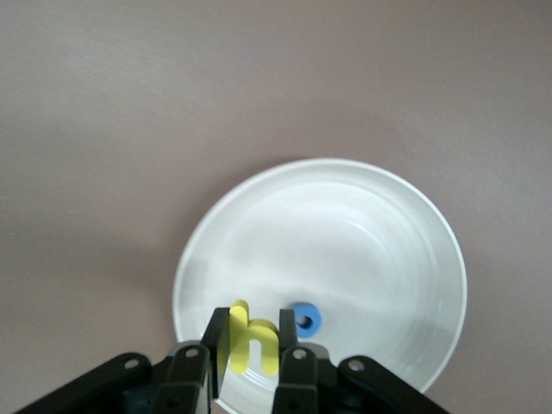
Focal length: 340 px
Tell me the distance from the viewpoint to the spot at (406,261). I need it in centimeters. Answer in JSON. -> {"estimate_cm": 24.1}
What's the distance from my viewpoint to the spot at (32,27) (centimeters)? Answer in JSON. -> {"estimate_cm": 21.0}
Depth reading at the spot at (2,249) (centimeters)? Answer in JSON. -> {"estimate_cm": 22.9}
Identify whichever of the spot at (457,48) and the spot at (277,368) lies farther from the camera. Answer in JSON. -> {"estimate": "spot at (457,48)"}
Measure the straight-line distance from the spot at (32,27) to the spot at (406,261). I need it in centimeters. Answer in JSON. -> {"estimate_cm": 29.4}
